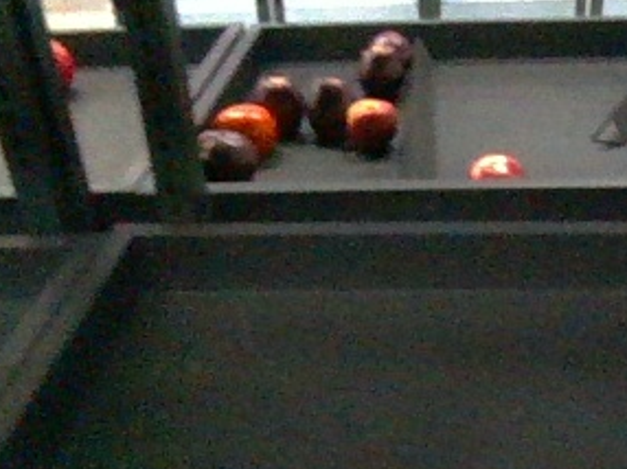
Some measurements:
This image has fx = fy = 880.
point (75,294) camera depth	87.5 centimetres
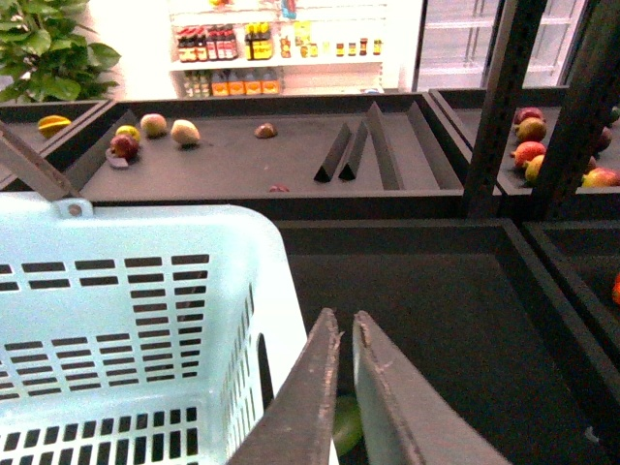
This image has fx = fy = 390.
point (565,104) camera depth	66.3 centimetres
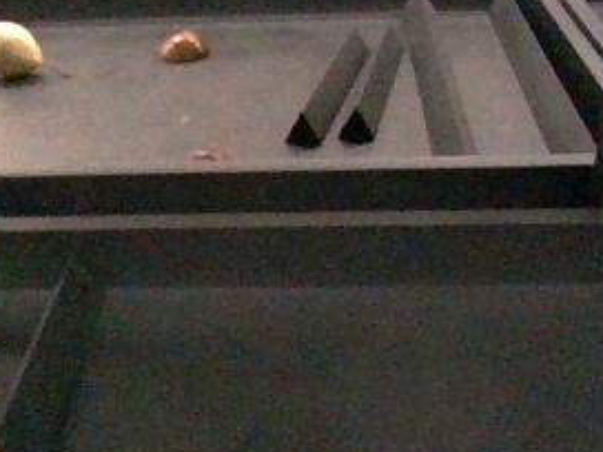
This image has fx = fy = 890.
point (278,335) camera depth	79.1 centimetres
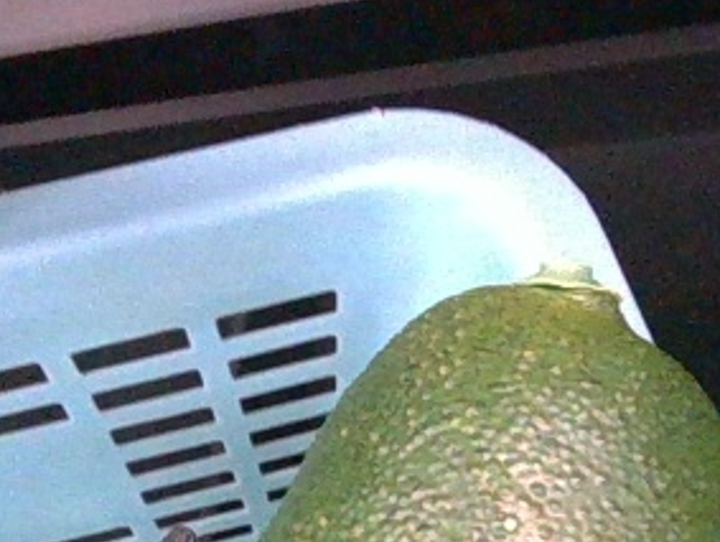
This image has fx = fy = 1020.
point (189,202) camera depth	19.4 centimetres
